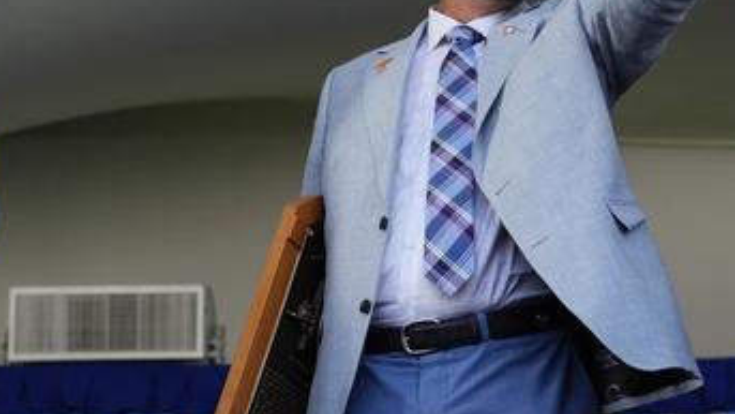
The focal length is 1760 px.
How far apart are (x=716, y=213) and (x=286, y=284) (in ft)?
14.8

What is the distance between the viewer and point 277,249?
7.84 feet

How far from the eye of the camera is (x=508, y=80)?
230 cm

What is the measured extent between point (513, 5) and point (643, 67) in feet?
0.75

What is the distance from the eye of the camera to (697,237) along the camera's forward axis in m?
6.62

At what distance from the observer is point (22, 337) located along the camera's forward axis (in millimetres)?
5365

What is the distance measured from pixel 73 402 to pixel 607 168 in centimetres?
306

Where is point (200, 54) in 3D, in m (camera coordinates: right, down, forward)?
(-0.55, -0.50, 5.78)

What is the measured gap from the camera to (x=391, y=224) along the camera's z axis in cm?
231

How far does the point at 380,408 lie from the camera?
2206mm

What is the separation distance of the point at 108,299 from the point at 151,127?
1375 mm

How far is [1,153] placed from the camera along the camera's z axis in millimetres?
6584

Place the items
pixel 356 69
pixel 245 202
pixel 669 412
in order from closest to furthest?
pixel 356 69 < pixel 669 412 < pixel 245 202

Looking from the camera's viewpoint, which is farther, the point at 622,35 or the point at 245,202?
the point at 245,202

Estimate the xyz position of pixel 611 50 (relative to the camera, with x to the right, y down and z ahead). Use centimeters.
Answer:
(33, -21, 234)

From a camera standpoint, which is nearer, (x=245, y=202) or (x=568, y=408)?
(x=568, y=408)

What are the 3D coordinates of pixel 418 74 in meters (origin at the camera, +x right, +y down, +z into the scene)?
(0.07, -0.19, 2.47)

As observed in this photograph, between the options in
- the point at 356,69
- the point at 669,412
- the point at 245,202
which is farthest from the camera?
the point at 245,202

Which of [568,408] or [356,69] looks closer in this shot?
[568,408]

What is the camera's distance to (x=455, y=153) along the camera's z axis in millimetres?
2323

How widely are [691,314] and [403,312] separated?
4.44 m

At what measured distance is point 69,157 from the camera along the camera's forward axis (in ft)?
21.7

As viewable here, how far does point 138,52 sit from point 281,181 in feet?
3.74
